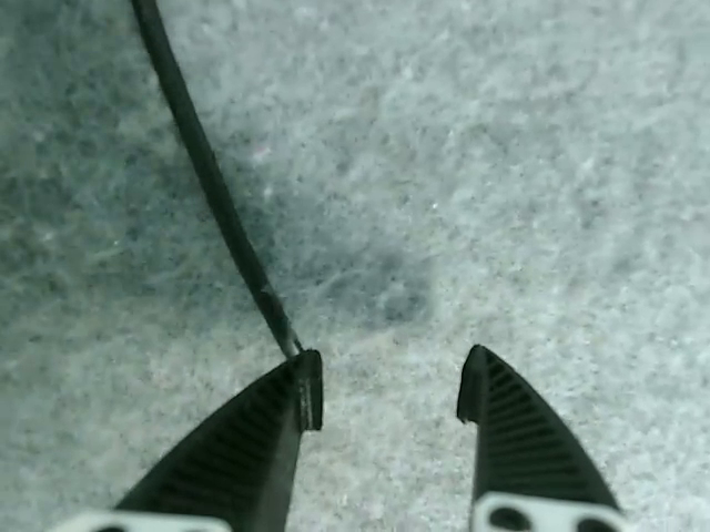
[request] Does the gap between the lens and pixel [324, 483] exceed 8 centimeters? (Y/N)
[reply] Y
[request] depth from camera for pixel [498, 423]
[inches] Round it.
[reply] 4 inches
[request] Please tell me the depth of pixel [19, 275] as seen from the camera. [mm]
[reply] 135 millimeters
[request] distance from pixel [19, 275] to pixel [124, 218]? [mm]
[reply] 34 millimeters
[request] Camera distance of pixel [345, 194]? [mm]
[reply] 129 millimeters
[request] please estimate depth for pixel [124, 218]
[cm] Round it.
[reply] 13 centimeters
